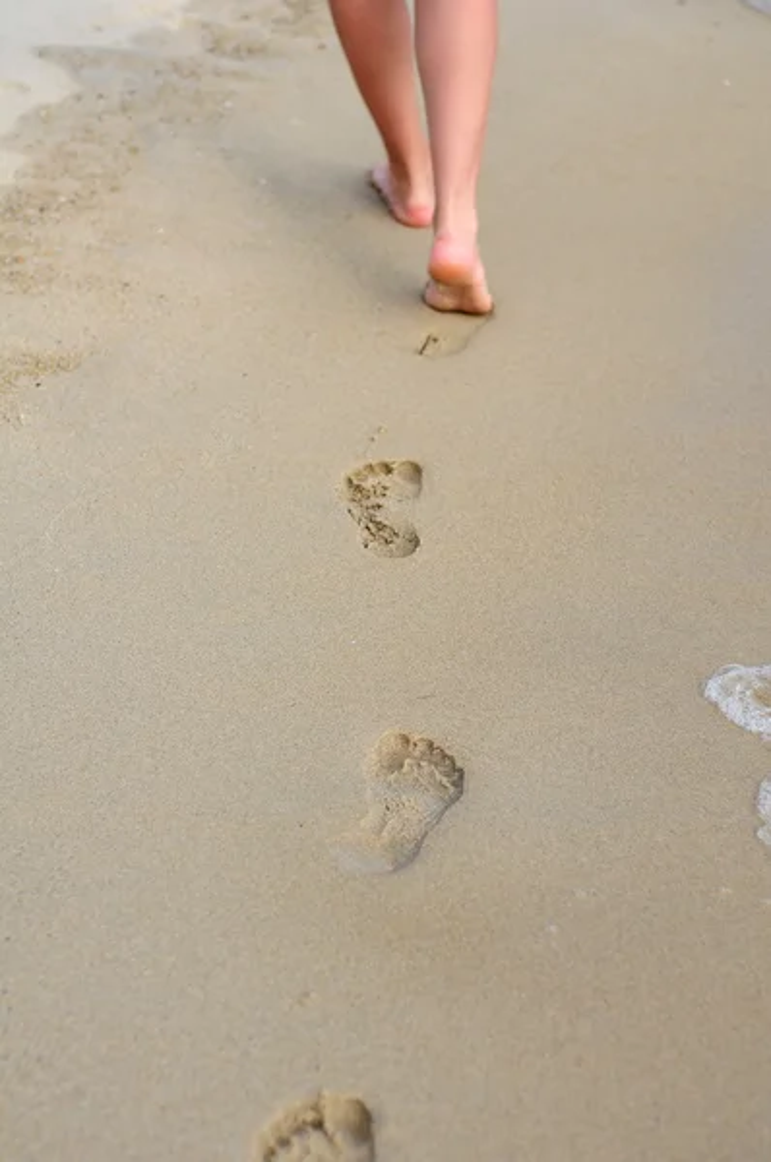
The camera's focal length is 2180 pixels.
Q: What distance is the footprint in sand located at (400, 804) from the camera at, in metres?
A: 2.75
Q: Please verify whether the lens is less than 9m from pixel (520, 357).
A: yes
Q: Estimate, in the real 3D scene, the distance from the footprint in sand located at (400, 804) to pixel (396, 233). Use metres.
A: 1.63
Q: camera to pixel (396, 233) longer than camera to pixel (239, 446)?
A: yes
